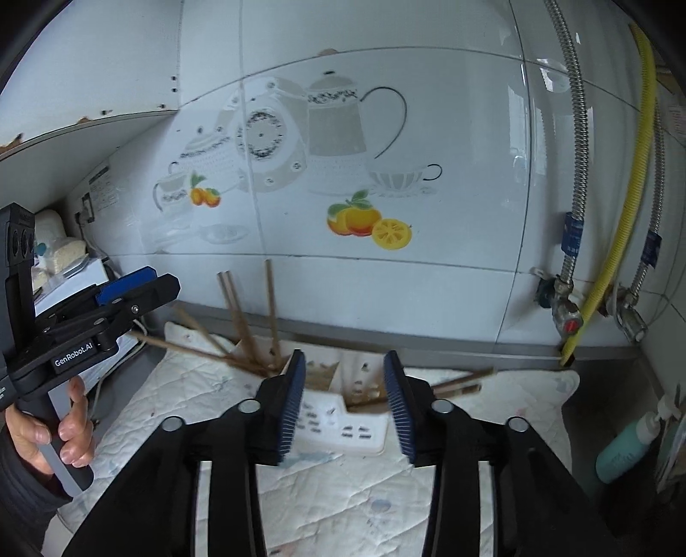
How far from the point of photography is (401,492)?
0.255 meters

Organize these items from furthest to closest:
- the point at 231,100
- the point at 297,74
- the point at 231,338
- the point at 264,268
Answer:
1. the point at 231,338
2. the point at 264,268
3. the point at 231,100
4. the point at 297,74

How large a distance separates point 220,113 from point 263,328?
33.1 centimetres

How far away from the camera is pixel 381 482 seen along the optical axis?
10.72 inches

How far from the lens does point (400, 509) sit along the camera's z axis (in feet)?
0.769

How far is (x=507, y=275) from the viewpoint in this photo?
272 mm

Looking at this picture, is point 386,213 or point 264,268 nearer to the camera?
point 386,213

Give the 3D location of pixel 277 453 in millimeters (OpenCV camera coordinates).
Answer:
(-19, 48, 65)

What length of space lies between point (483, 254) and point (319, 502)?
0.360 metres

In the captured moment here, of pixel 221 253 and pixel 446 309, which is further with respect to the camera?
pixel 221 253

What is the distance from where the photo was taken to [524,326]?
11.63 inches

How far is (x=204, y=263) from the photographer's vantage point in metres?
0.408

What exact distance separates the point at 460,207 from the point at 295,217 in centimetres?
19.6

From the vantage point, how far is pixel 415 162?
24.5cm

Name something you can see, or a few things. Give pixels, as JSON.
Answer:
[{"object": "teal bottle", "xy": [622, 450]}]

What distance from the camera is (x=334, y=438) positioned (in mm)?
298

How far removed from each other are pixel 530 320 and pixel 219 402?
0.500m

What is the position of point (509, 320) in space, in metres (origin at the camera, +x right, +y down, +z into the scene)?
(0.222, 0.038, 0.299)
